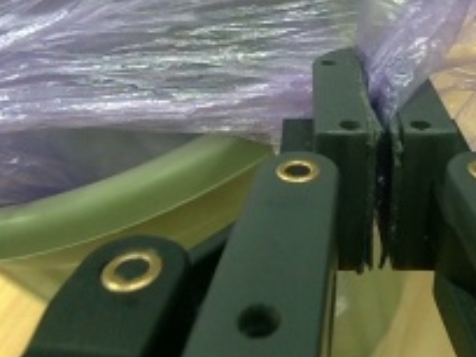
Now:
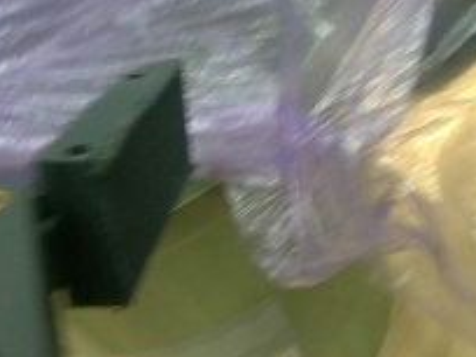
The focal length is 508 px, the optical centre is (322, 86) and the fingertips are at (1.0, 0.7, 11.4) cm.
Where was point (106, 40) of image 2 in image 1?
out of view
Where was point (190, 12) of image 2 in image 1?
out of view
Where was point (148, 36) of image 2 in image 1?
out of view
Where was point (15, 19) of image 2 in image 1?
out of view
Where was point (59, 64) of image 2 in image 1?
[119, 16]
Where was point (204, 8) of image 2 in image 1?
out of view
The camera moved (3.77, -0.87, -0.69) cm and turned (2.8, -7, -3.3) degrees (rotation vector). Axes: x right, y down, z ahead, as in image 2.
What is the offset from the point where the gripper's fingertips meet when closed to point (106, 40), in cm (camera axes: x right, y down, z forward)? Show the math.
Same point in image 1: out of view, so can't triangulate
Estimated depth ≈ 13.6 cm
Right of the camera = (x − centre x) × depth ÷ focal length = (106 − 322) × 13.6 ÷ 508 = -5.8 cm
Down from the camera = (y − centre y) × depth ÷ focal length = (40 − 86) × 13.6 ÷ 508 = -1.2 cm
Offset = (right, down, depth) − fingertips = (-5.8, -1.2, 13.6) − (1.0, 0.7, 11.4) = (-6.8, -1.9, 2.2) cm
Would closing now pinch that exact spot? no
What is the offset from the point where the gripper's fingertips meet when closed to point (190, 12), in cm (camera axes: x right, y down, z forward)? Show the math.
Same point in image 1: out of view, so can't triangulate
Estimated depth ≈ 13.7 cm
Right of the camera = (x − centre x) × depth ÷ focal length = (190 − 322) × 13.7 ÷ 508 = -3.6 cm
Down from the camera = (y − centre y) × depth ÷ focal length = (12 − 86) × 13.7 ÷ 508 = -2.0 cm
Offset = (right, down, depth) − fingertips = (-3.6, -2.0, 13.7) − (1.0, 0.7, 11.4) = (-4.6, -2.7, 2.3) cm
Would closing now pinch that exact spot? no
